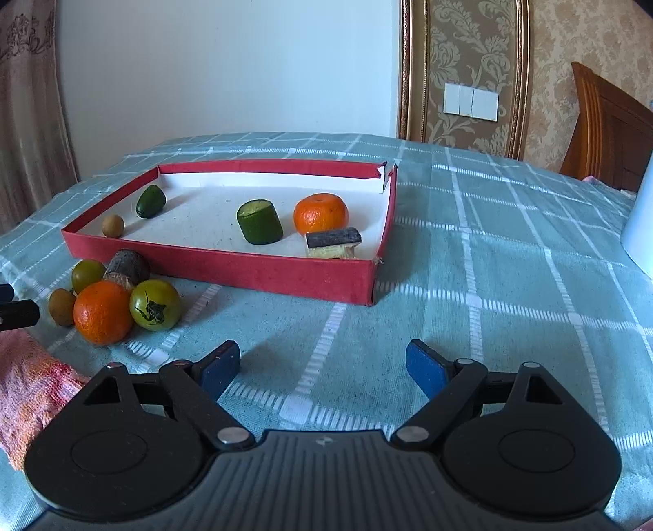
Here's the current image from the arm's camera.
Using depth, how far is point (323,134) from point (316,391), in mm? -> It comes to 565 mm.
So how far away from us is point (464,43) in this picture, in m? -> That's 0.582 m.
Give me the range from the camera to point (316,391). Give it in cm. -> It's roughly 14.1 cm from the lens.
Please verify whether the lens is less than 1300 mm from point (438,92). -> Yes.
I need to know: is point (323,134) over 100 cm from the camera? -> No.
